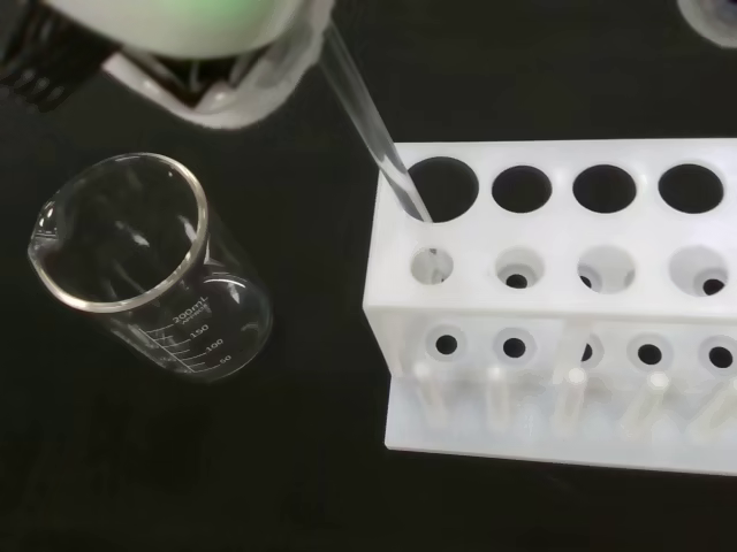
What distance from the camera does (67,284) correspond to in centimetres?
27.3

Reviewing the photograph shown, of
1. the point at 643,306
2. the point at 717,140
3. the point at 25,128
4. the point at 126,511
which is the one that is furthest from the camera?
the point at 25,128

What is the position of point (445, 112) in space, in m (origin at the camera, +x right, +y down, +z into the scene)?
(0.041, -0.092, 0.390)

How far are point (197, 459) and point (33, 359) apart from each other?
0.352ft

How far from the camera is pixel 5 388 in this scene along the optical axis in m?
0.36

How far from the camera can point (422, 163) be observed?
0.902 feet

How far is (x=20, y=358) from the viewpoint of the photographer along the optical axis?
363mm

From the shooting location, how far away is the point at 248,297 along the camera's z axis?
0.32m

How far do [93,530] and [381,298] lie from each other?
18.0 cm

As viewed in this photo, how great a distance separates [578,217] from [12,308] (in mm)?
295

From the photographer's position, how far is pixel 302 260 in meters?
0.36

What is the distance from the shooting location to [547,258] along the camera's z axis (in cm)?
24.6

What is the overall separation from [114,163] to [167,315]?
67 millimetres

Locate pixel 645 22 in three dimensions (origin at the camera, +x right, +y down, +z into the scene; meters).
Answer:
(0.152, -0.142, 0.396)

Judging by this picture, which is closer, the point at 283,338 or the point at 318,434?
the point at 318,434

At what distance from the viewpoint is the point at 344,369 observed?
0.33 m

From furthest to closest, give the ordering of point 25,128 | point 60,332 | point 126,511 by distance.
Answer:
point 25,128 → point 60,332 → point 126,511

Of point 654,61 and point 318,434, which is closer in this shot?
point 318,434

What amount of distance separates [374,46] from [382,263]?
210mm

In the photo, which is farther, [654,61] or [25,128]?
[25,128]

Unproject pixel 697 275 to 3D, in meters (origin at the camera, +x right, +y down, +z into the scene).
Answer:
(0.149, -0.001, 0.324)

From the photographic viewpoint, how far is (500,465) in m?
0.30

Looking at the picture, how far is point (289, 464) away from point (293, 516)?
2.3cm
